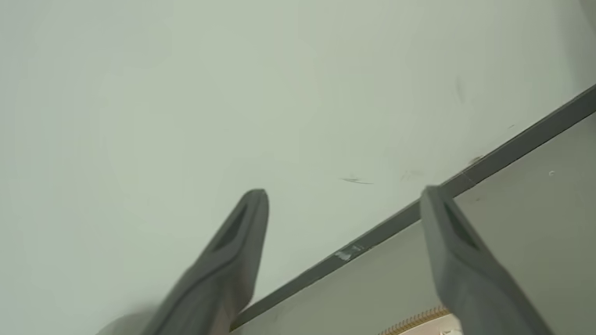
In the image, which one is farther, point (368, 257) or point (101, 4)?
point (368, 257)

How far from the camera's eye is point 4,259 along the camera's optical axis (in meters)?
0.863

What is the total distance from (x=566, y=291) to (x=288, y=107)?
470 mm

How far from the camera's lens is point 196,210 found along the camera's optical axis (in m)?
0.766

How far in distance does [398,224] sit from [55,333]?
968 mm

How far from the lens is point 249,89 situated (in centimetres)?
59.8

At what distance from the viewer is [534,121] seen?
1.924 feet

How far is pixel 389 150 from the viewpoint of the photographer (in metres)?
0.643

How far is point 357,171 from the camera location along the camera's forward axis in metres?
0.678

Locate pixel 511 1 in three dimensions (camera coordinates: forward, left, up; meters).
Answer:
(0.479, -0.263, 0.203)

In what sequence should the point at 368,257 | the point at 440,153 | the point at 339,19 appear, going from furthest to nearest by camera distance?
the point at 368,257, the point at 440,153, the point at 339,19

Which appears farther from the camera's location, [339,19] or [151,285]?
[151,285]

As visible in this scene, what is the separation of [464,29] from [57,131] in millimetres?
647

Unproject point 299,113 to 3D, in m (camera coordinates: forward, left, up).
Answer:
(0.615, -0.004, 0.082)

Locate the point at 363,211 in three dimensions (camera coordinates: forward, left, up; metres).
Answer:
(0.743, -0.130, -0.086)

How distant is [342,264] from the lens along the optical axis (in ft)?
2.769

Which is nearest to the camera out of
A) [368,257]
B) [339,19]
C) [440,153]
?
[339,19]

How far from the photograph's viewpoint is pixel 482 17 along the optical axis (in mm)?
495

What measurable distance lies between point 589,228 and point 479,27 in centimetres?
30.7

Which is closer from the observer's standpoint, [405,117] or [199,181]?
[405,117]

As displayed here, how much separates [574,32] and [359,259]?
0.543m

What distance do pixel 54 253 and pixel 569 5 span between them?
3.344 ft

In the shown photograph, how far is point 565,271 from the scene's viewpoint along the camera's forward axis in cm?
48.2
